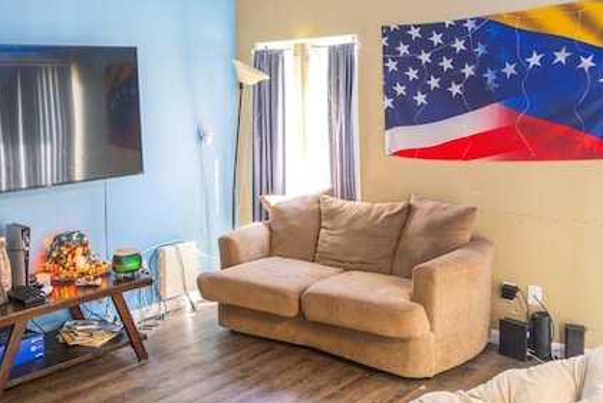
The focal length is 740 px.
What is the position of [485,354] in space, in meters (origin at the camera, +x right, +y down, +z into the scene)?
(1.02, 0.86, 4.26)

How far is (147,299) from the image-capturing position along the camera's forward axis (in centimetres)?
486

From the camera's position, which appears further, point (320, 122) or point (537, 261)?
point (320, 122)

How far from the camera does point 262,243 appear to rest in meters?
4.80

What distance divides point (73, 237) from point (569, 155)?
2.75 meters

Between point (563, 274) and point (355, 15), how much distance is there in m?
2.04

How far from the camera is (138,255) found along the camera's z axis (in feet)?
13.5

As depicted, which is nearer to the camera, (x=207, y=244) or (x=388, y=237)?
(x=388, y=237)

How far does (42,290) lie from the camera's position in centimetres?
375

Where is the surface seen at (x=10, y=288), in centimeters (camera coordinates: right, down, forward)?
(-150, 45, 374)

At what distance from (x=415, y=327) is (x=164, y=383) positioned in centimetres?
131

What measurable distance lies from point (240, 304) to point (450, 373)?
121cm

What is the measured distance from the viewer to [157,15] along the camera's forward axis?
4.80m

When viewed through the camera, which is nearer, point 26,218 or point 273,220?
point 26,218

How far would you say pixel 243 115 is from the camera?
5.48m

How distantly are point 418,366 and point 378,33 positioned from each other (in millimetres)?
2117

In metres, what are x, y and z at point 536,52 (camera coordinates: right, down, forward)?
(1.27, -0.82, 4.16)

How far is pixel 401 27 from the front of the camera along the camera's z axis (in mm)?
4641

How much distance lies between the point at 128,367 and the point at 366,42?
2499mm

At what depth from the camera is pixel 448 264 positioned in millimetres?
3860

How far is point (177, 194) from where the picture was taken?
16.6ft
